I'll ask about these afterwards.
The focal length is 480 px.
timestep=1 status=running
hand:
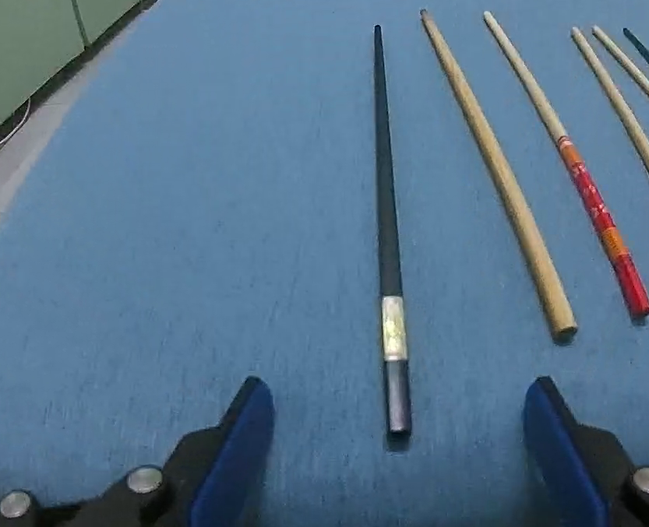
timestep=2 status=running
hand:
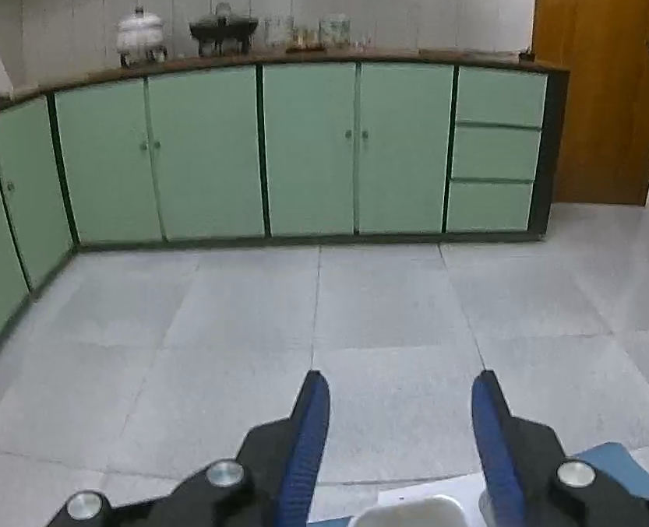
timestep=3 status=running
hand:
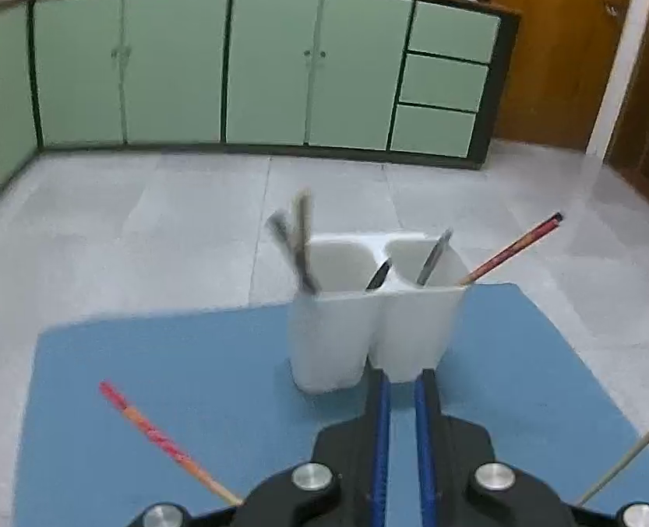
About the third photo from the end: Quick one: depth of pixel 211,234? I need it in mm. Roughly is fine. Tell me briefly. About 170 mm from the camera.
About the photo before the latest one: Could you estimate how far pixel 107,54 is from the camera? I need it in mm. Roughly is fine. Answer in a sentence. It's roughly 2120 mm from the lens.
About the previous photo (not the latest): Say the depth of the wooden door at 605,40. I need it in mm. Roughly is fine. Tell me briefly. About 1996 mm from the camera.
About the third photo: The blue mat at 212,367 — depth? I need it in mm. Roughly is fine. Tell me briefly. Approximately 436 mm.
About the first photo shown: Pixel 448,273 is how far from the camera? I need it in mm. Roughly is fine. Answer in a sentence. That's 150 mm.
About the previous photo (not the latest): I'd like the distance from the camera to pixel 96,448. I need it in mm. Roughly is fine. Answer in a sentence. It's about 1063 mm away.
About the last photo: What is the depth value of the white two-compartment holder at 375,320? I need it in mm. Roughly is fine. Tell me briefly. Somewhere near 377 mm.
